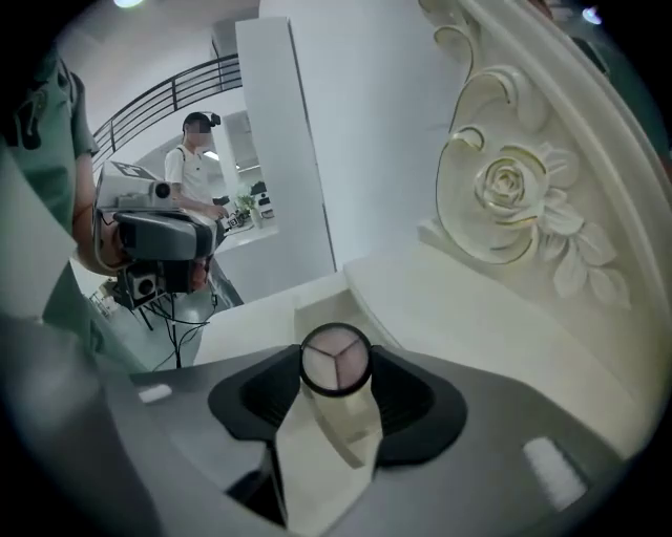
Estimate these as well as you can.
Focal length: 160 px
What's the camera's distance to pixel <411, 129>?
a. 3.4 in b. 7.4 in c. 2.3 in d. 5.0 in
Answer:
b.
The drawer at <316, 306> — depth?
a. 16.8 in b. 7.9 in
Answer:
b.
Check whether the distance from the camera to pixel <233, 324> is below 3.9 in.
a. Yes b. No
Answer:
b.
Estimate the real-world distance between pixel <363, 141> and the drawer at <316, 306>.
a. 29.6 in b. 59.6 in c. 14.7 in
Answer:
c.
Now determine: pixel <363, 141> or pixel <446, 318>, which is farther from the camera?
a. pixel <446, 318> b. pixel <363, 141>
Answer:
b.
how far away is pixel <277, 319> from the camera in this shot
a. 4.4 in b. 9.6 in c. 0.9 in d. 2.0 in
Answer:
b.
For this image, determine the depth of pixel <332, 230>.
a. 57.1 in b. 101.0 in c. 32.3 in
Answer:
c.
